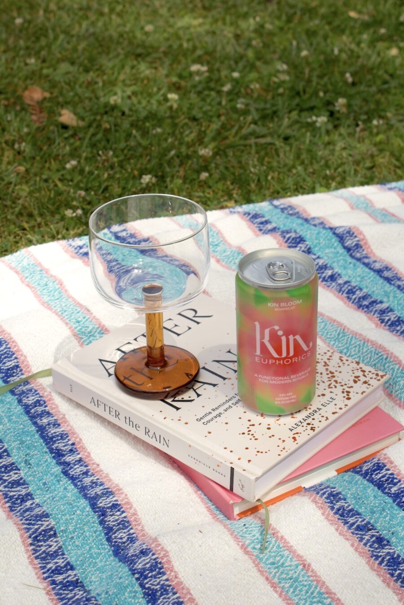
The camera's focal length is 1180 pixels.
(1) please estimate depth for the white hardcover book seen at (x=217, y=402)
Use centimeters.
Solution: 82.3
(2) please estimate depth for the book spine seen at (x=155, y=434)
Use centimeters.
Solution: 81.0
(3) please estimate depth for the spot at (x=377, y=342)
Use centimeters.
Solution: 94.5
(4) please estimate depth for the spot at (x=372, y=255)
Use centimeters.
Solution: 109.5
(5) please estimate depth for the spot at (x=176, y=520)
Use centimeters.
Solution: 78.9
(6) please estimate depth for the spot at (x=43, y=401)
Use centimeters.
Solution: 89.5
